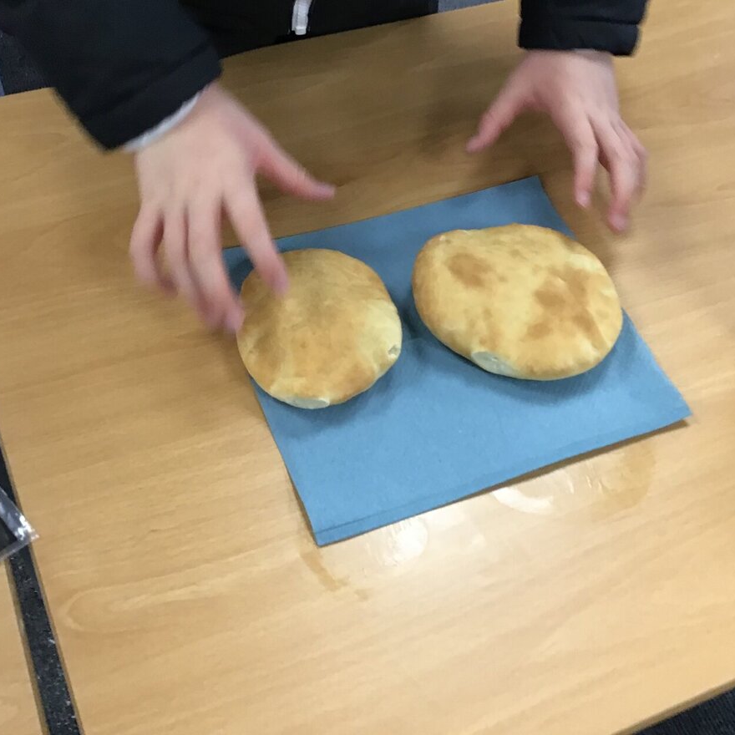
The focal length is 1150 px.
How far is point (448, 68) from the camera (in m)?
0.809
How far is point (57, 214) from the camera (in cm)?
70.6
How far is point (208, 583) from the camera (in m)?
0.589
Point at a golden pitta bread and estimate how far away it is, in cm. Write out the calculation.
Position in the image: (519, 300)
Edges: (415, 268), (620, 328)
Size in the image = √((620 - 415)² + (328 - 268)²) = 214 px
True size ≈ 12.4 cm
Depth = focal length × true size / size in the image = 1150 × 12.4 / 214 = 66.6 cm
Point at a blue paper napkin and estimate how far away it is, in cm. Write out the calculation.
Position in the image: (450, 393)
Edges: (276, 444), (637, 336)
Size in the image = √((637 - 276)² + (444 - 336)²) = 377 px
True size ≈ 21.4 cm
Depth = focal length × true size / size in the image = 1150 × 21.4 / 377 = 65.3 cm
